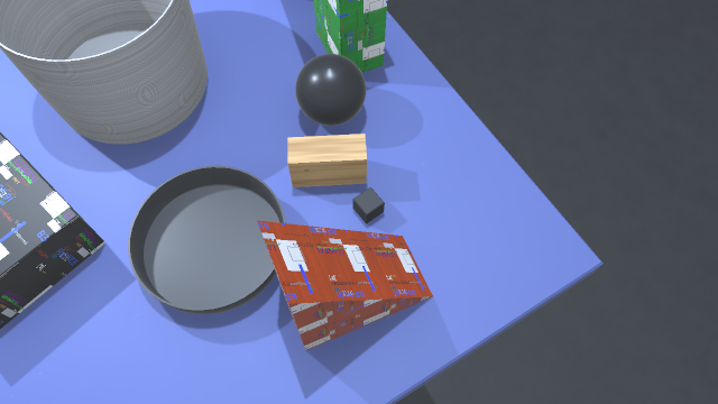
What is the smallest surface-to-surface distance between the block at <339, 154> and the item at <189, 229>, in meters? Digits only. 0.022
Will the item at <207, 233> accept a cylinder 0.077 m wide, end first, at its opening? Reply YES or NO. YES
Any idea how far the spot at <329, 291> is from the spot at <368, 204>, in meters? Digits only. 0.134
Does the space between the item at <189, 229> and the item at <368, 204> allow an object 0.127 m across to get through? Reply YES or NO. NO
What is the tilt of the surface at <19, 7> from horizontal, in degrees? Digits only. 88
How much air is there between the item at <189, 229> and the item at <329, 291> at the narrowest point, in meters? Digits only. 0.004
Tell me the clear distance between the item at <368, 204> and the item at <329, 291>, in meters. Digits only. 0.023
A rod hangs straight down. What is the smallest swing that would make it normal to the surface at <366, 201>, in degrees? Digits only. 1
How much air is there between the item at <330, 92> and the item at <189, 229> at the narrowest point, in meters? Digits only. 0.078
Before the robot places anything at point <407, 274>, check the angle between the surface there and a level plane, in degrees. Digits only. 49
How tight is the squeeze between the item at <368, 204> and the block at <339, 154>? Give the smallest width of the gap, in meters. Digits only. 0.014
